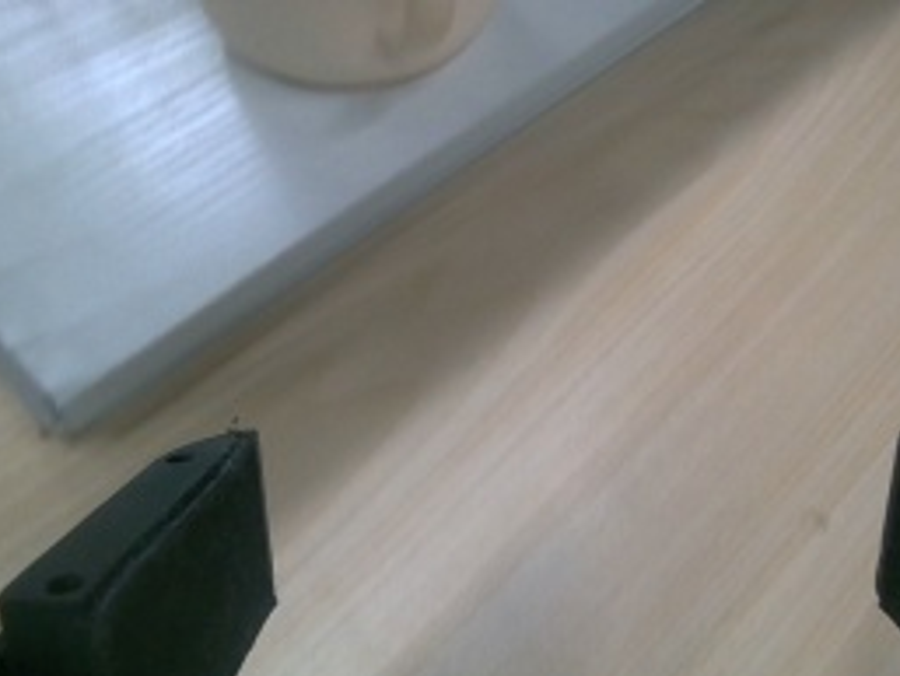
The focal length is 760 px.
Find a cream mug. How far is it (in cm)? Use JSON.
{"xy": [323, 43], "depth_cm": 20.8}
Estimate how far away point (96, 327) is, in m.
0.168
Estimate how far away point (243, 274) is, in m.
0.176
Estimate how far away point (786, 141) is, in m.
0.226
